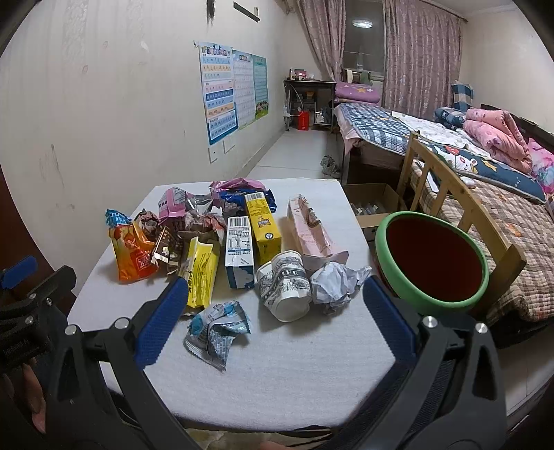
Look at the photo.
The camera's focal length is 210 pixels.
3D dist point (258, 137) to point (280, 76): 1141 mm.
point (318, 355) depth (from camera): 213 mm.
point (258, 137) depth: 1792 mm.
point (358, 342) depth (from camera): 220 mm.
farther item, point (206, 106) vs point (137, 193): Point (206, 106).
